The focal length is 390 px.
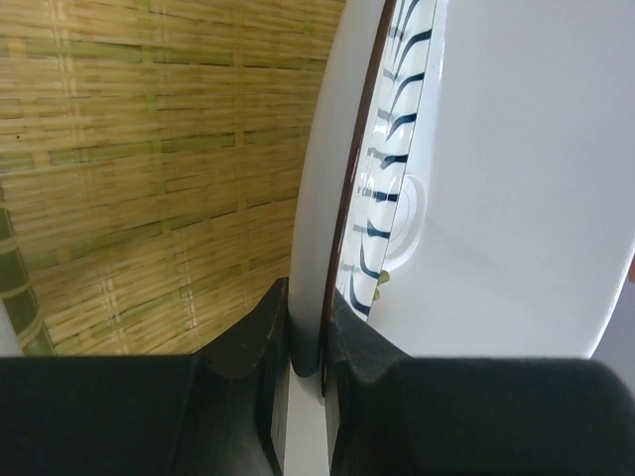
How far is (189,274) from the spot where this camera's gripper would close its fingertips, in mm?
65

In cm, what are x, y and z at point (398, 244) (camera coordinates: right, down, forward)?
(7.4, 0.2, 32.5)

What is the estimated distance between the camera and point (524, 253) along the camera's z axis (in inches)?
11.22

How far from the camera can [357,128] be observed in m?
0.09

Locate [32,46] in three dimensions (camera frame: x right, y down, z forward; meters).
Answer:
(-0.084, -0.059, 0.116)

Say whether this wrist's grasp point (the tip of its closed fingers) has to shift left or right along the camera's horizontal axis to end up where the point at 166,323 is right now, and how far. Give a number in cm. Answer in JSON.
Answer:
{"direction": "left", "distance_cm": 6.5}

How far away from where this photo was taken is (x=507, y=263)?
296mm

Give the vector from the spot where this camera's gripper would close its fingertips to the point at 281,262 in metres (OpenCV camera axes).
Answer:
(-0.015, -0.006, 0.082)

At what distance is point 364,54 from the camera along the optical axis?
0.08 meters

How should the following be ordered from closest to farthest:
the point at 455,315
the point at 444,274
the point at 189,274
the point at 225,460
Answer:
the point at 225,460 → the point at 189,274 → the point at 455,315 → the point at 444,274

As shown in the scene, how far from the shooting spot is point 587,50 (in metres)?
0.23

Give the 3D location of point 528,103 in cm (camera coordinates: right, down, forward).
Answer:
(14.7, -9.3, 25.8)

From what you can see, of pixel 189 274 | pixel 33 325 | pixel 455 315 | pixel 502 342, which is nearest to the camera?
pixel 33 325

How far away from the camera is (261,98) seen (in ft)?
0.61

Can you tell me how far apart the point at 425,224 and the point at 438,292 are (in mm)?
60

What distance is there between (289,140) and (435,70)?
5.91 inches

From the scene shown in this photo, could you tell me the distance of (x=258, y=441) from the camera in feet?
0.21

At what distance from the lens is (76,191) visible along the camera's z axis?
13.7 cm

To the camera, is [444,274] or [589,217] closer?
[589,217]

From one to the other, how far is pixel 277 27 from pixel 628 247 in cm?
24.6

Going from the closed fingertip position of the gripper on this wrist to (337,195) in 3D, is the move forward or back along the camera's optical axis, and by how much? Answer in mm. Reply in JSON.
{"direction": "back", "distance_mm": 60}

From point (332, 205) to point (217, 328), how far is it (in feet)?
0.45

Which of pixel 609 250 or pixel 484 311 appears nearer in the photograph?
pixel 609 250

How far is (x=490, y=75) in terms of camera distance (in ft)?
0.88

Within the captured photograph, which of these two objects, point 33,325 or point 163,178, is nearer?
point 33,325

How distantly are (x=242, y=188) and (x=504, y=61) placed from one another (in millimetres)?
201

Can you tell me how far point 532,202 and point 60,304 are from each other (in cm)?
28.6
